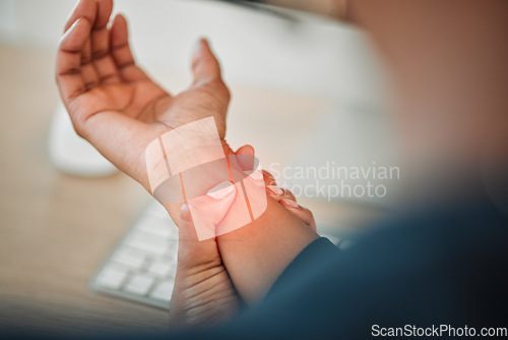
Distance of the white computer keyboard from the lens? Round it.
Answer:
Approx. 73 centimeters.
